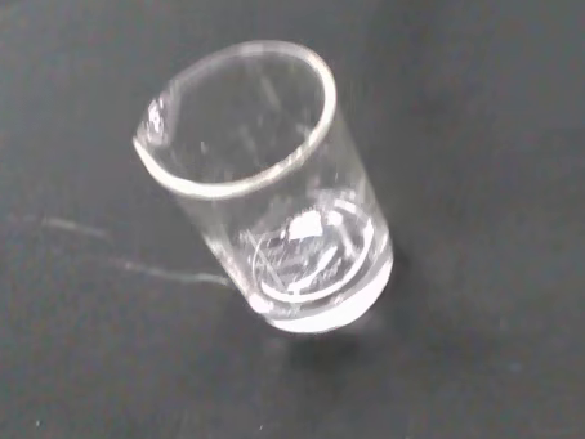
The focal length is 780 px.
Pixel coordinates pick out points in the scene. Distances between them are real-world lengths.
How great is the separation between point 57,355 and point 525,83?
9.56 inches

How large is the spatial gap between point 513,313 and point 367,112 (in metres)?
0.13

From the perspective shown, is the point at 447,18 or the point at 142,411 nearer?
the point at 142,411

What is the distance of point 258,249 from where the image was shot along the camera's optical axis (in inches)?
11.01

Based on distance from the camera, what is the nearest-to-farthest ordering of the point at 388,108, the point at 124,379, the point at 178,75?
1. the point at 124,379
2. the point at 388,108
3. the point at 178,75

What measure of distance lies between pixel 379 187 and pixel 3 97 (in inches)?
10.12

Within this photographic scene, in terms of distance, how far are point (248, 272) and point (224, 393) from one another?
0.170 feet

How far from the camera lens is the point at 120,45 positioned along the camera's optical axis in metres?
0.48

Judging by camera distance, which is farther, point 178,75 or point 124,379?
point 178,75

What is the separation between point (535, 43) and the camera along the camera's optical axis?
37.5 centimetres

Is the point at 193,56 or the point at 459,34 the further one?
the point at 193,56

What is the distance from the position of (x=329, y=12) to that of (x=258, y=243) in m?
0.21

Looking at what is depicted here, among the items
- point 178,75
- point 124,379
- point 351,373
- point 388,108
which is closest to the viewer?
point 351,373

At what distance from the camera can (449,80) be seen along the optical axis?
37.8 centimetres

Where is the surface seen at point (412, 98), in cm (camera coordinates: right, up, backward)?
(5.8, 5.9, -37.8)

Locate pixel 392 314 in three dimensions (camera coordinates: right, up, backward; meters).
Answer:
(0.039, -0.038, -0.307)

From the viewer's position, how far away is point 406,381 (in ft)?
0.94

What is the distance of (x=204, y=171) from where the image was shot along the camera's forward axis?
29.6 centimetres

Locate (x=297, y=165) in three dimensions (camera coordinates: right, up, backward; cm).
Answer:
(0.1, 1.7, -24.7)

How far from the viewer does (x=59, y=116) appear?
455 mm

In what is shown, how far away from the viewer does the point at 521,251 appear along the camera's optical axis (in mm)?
306

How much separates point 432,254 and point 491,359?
0.05 meters

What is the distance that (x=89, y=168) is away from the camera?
419mm
